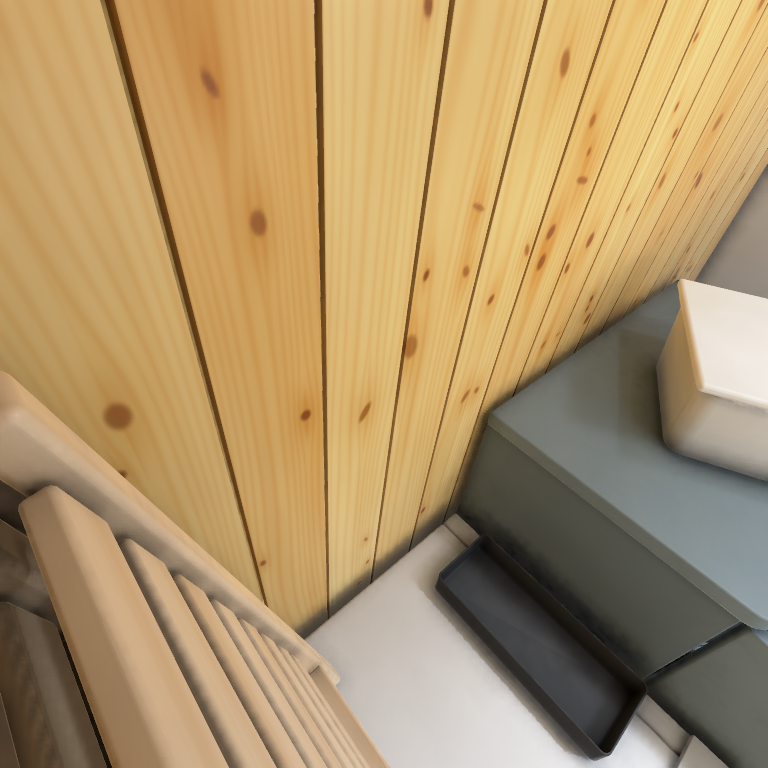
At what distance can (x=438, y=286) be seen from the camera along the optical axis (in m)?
0.427

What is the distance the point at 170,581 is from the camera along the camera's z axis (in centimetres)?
19.4

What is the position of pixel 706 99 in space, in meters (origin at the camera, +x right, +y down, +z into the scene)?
(0.421, -0.371, 0.599)

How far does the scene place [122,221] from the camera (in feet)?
0.710

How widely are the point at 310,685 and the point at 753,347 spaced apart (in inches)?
26.54

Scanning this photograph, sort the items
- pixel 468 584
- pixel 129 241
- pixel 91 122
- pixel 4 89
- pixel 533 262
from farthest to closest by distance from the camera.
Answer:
pixel 468 584, pixel 533 262, pixel 129 241, pixel 91 122, pixel 4 89

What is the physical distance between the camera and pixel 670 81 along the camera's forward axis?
1.654 ft

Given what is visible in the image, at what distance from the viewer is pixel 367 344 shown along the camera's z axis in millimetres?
404

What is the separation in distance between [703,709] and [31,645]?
0.803 m

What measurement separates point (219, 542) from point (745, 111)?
98.1cm

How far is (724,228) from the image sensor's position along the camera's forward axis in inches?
44.44

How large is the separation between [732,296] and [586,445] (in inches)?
13.22

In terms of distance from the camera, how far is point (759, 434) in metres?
0.586

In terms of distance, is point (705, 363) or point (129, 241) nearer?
point (129, 241)

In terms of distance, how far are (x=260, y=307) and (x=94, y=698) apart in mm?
230

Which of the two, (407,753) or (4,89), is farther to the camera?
(407,753)

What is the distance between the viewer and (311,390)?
388 mm

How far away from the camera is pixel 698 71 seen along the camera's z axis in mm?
536

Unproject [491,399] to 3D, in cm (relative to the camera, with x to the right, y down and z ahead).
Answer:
(16.4, 2.4, 70.1)

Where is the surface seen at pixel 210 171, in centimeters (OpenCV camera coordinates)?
(-8.7, -10.7, 23.0)

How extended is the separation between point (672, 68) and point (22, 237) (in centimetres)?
61.3

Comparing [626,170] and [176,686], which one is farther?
[626,170]

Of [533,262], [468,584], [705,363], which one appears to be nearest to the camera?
[533,262]
